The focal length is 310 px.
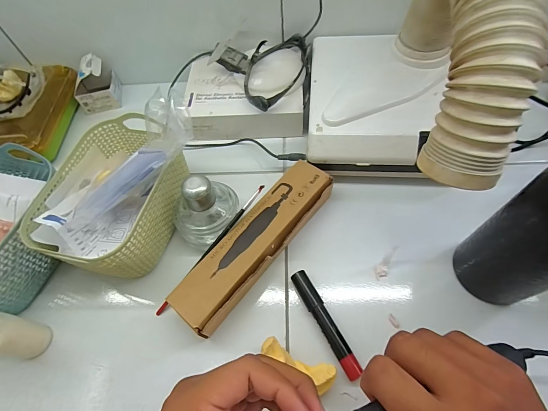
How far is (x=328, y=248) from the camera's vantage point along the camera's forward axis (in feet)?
1.143

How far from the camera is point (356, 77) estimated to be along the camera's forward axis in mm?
382

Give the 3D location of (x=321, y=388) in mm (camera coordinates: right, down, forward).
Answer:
(40, 156, 259)

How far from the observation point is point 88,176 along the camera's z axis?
36.2 centimetres

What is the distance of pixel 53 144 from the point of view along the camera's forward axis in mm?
432

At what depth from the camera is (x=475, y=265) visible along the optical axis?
0.291 meters

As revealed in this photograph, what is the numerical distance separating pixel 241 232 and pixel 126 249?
0.364 feet

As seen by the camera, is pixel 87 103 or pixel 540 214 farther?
pixel 87 103

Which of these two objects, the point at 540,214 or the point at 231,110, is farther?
the point at 231,110

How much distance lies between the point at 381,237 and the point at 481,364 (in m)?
0.173

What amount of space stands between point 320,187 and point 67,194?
0.280 metres

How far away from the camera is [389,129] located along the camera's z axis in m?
0.341

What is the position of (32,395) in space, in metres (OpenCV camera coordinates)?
(-0.234, 0.184, 0.296)

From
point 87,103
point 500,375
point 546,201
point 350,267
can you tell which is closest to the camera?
point 500,375

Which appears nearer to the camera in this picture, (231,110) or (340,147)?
(340,147)

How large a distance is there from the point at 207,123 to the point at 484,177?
0.324 meters

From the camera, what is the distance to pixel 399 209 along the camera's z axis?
1.126 feet

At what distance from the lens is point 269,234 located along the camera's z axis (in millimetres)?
316

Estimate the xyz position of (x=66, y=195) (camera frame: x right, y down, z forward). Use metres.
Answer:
(-0.229, -0.011, 0.336)

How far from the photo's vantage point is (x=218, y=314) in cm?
28.6

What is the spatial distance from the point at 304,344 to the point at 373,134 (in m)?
0.233

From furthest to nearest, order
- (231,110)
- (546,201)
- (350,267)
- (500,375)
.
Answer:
1. (231,110)
2. (350,267)
3. (546,201)
4. (500,375)

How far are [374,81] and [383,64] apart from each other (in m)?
0.033
